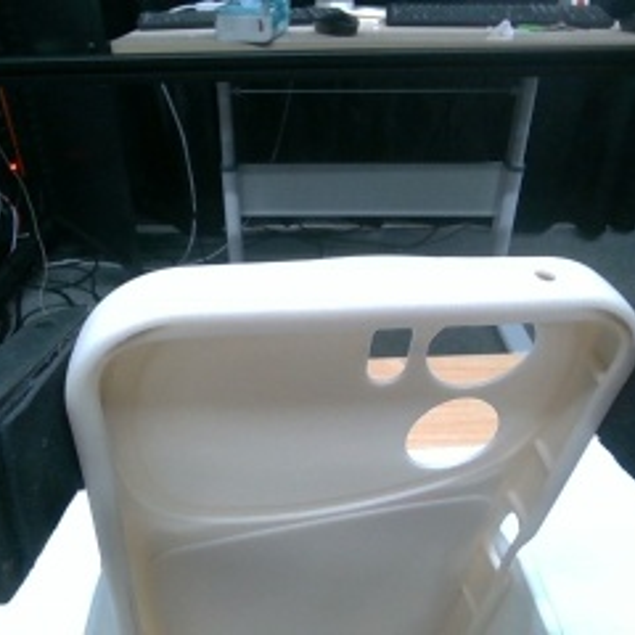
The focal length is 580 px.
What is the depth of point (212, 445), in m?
0.088
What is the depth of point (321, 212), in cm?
162.6
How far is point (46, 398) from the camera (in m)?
0.076
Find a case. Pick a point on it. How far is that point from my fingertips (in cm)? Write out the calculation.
Where the fingertips would meet: at (350, 351), depth ≈ 11.2 cm
Case: at (342, 448), depth ≈ 9.5 cm
Forward = object depth − fingertip depth = 9.5 − 11.2 = -1.7 cm
Right of the fingertips ≈ -0.3 cm
Down from the fingertips ≈ 1.5 cm
Distance = √(forward² + right² + down²) = √((-1.7)² + (-0.3)² + 1.5²) = 2.3 cm
